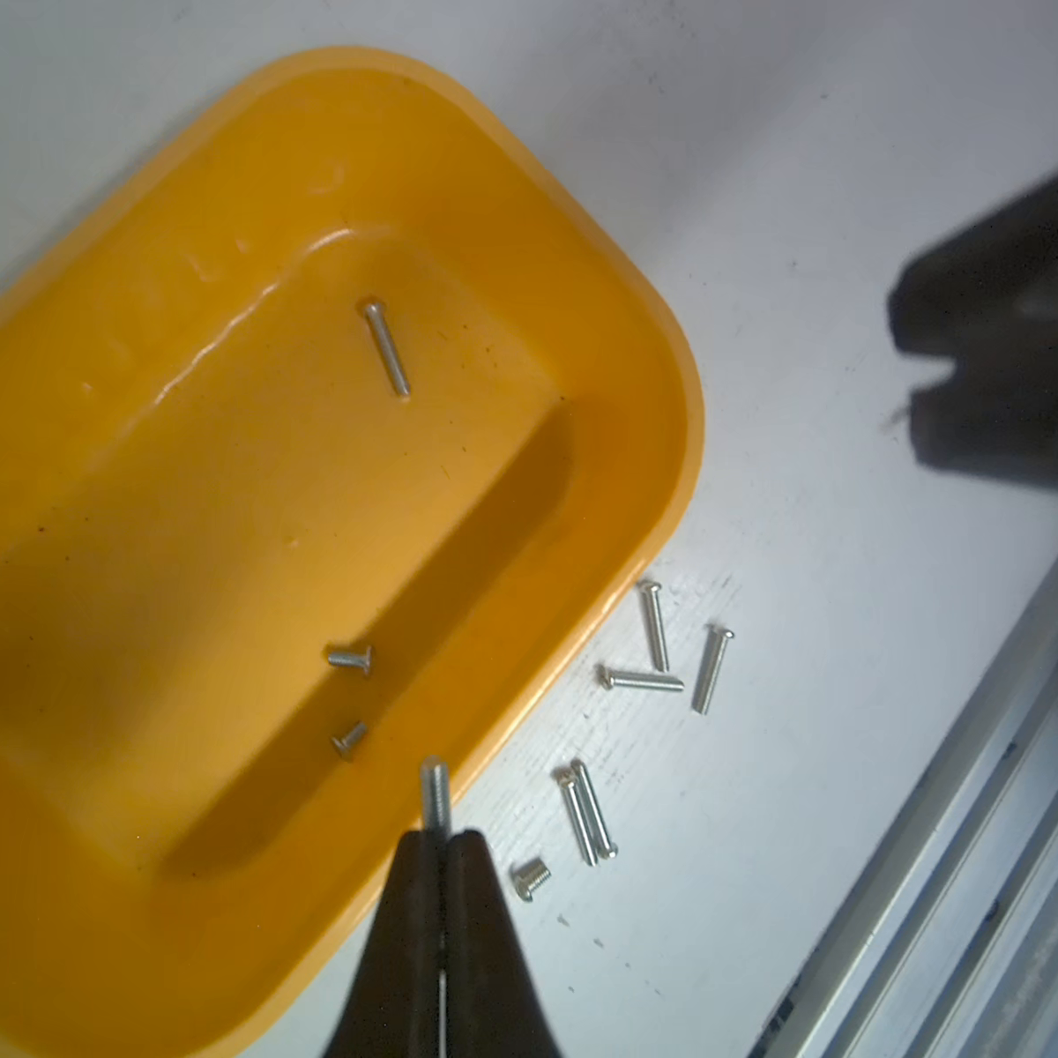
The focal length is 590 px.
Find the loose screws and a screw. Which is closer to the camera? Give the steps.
Loose screws: pixel (588, 810), depth ≈ 22.4 cm
Screw: pixel (434, 791), depth ≈ 9.6 cm
Comparison: 9.6 < 22.4
Closer to the camera: screw
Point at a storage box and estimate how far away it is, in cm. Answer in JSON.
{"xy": [666, 441], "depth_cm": 17.8}
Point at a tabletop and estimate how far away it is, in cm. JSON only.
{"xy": [805, 275], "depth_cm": 25.2}
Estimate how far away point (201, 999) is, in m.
0.158
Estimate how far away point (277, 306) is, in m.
0.218
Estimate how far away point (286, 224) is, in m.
0.207
